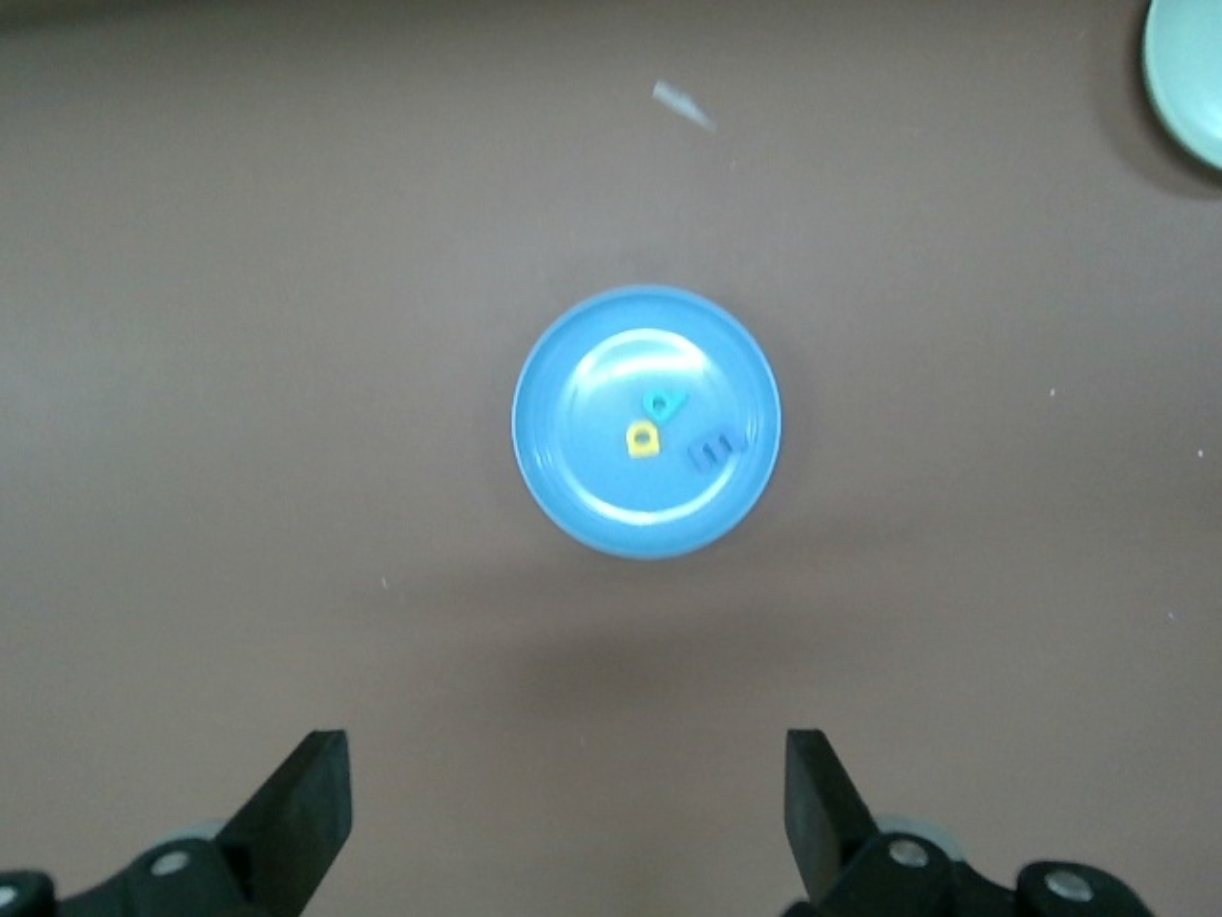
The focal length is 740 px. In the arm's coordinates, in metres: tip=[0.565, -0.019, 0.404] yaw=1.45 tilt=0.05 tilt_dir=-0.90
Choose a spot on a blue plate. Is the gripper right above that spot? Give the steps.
Blue plate: pixel (646, 402)
Spot straight below the gripper: (621, 484)
Offset right in the image ≈ 0.020 m
Offset up in the image ≈ 0.062 m
Image right, in the arm's axes = (cos(yaw), sin(yaw)) = (cos(1.45), sin(1.45)) = (0.121, 0.993)
Image up, in the arm's axes = (-sin(yaw), cos(yaw)) = (-0.993, 0.121)
Move = offset right × image right + offset up × image up = 0.020 × (0.121, 0.993) + 0.062 × (-0.993, 0.121) = (-0.059, 0.027) m
Target = tip + move = (0.565, -0.019) + (-0.059, 0.027) = (0.506, 0.008) m
Distance to move = √((-0.059)² + 0.027²) = 0.065 m
Lined up (within 0.02 m)? 0.065 ≥ 0.02, so no
